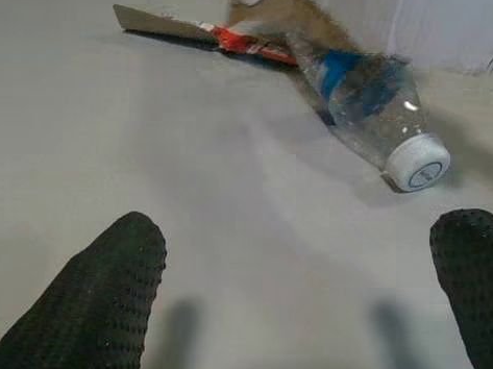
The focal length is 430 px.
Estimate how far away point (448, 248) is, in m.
0.094
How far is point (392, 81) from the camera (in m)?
0.225
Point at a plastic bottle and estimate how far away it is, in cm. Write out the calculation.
Position in the image: (368, 90)
Opposite edges: (335, 121), (412, 81)
Size in pixels = √((412 − 335)² + (121 − 81)²) = 87 px
Actual size ≈ 4.7 cm
Depth = focal length × actual size ÷ size in pixels = 430 × 4.7 ÷ 87 = 23.2 cm
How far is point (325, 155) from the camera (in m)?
0.253
